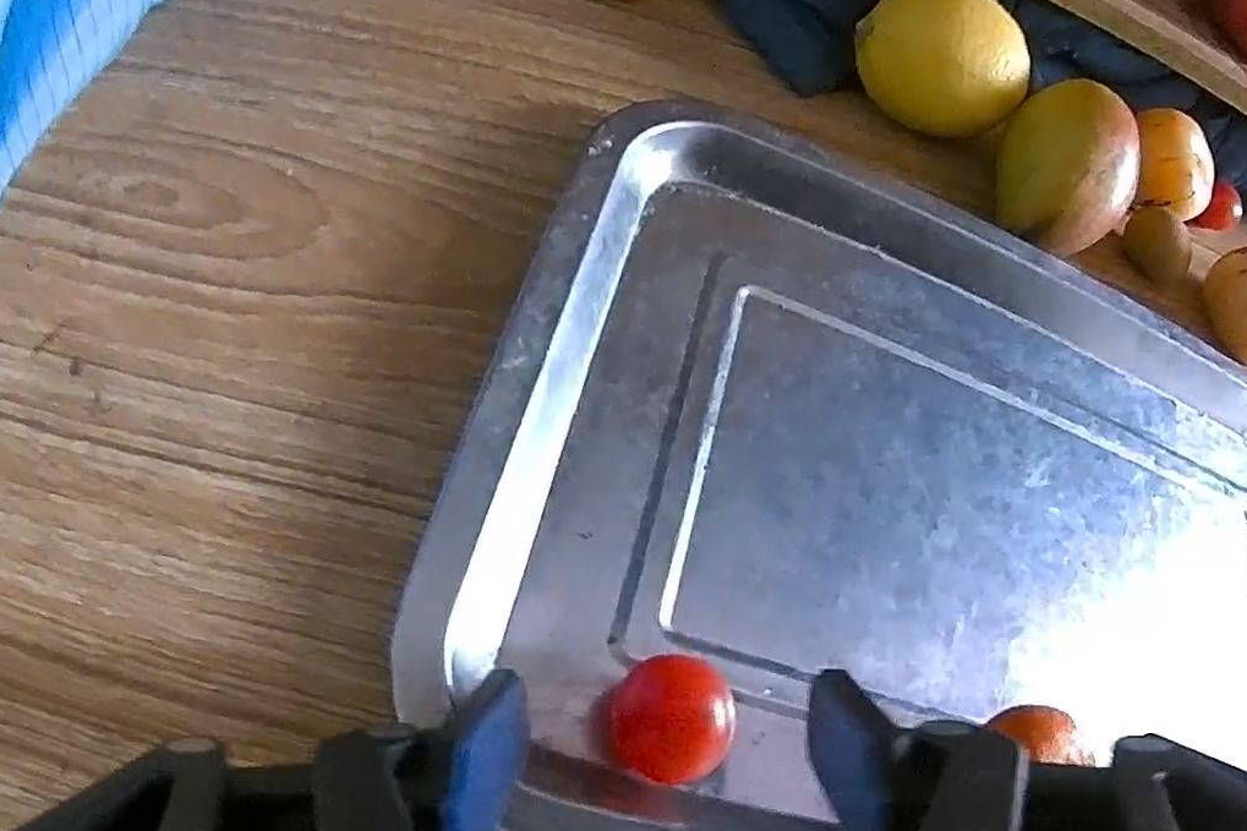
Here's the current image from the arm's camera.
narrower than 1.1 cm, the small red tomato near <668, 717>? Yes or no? no
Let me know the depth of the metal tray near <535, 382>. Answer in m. about 0.194 m
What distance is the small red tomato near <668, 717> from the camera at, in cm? about 16.7 cm
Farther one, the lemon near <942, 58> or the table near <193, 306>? the lemon
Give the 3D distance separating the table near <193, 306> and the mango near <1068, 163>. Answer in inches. about 10.2 in
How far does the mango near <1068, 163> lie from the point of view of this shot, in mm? about 260 mm
